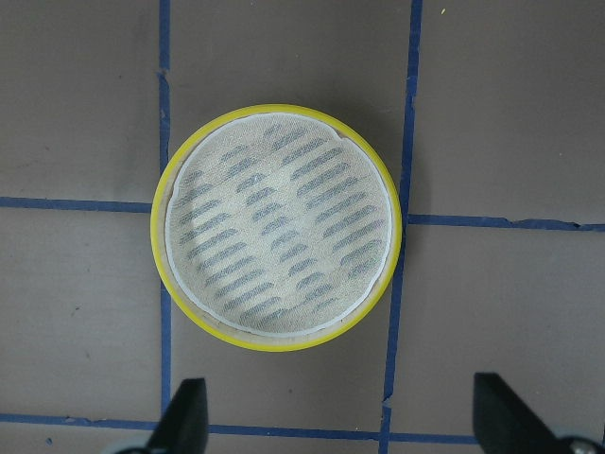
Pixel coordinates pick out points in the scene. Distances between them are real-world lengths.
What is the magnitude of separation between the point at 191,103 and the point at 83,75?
0.11m

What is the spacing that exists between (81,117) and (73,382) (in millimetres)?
282

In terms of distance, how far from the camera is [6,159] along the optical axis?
44.0cm

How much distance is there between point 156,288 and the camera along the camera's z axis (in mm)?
459

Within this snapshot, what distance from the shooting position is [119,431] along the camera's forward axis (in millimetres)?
484

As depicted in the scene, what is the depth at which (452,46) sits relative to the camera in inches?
16.43

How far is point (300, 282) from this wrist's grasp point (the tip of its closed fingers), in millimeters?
270

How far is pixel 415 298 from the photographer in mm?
456

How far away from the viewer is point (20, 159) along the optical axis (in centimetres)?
44.0

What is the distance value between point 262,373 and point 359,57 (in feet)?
1.11

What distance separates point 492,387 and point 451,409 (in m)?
0.38

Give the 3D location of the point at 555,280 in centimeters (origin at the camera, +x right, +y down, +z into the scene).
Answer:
(25.7, 5.5, 45.0)

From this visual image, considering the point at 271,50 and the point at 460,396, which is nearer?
the point at 271,50

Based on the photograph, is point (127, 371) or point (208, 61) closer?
point (208, 61)

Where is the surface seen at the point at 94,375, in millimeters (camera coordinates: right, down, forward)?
(-227, 161, 474)

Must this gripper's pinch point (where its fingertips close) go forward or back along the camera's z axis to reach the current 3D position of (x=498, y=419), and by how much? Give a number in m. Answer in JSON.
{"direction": "back", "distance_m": 0.032}

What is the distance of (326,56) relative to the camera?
16.56 inches

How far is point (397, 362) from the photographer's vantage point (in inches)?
18.37

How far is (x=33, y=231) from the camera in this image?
17.75 inches

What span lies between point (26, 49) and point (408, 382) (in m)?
0.51

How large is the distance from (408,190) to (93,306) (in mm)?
349

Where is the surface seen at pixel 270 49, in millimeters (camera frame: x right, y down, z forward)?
(-32, -170, 421)

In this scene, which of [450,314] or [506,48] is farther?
[450,314]

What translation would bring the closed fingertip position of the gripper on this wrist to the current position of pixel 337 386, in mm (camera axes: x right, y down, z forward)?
(23, 113, 312)

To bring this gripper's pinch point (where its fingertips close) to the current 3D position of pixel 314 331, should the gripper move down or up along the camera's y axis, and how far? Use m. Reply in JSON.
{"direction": "down", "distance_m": 0.042}
